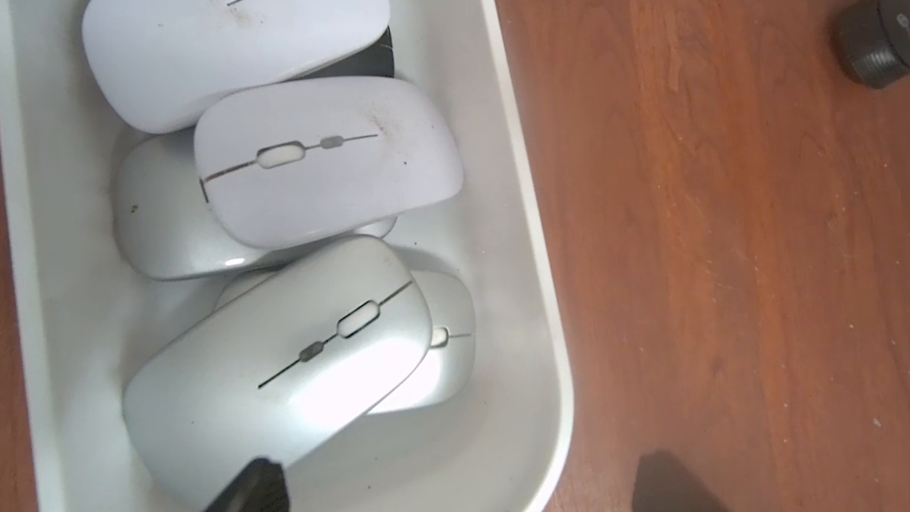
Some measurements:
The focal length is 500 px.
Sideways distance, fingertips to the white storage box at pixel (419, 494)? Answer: left: 0.018 m
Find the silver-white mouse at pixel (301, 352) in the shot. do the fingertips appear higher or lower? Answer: lower
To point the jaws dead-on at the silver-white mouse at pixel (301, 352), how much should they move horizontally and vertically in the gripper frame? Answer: left: 0.057 m and down: 0.038 m
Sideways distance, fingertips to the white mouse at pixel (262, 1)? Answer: left: 0.074 m
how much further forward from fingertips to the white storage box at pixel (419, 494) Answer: 0.065 m
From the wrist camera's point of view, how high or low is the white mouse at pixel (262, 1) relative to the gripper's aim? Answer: up: 0.063 m
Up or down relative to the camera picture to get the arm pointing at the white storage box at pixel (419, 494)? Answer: down
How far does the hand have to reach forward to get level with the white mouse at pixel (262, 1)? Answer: 0.129 m
